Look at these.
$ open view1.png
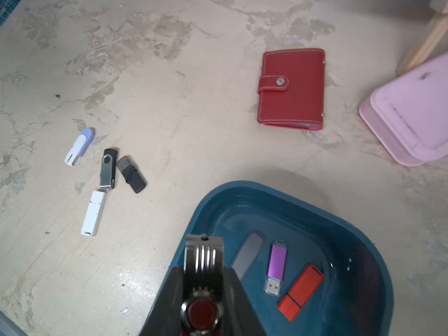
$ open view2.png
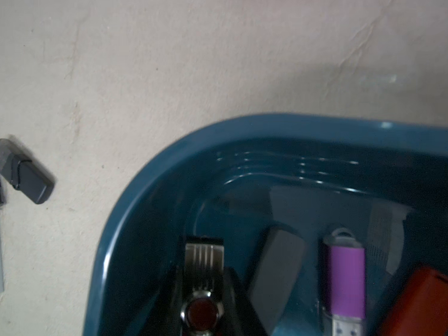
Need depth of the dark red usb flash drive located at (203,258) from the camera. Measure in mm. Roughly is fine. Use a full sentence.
The dark red usb flash drive located at (203,258) lies at roughly 88 mm from the camera.
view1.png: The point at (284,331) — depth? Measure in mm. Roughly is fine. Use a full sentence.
The depth of the point at (284,331) is 220 mm.
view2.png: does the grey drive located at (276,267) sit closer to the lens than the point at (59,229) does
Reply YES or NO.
YES
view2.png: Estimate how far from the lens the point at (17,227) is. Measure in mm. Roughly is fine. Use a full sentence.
In camera coordinates, the point at (17,227) has a depth of 137 mm.
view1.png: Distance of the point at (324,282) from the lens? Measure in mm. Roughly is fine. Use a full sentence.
The depth of the point at (324,282) is 228 mm.
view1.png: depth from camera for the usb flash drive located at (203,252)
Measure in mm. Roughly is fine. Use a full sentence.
From the lens, the usb flash drive located at (203,252) is about 89 mm away.
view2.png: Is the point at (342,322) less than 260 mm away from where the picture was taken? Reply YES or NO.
YES
